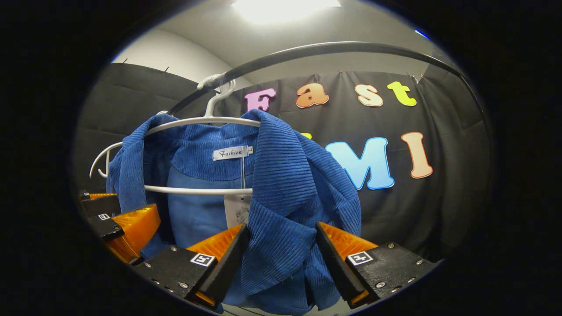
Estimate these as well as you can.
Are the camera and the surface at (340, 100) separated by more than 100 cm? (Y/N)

N.

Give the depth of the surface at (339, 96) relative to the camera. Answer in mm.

765

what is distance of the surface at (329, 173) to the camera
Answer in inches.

6.8

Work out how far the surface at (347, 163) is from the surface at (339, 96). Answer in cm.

49.7

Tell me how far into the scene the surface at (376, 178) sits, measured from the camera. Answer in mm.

594

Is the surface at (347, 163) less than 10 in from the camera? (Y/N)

N.

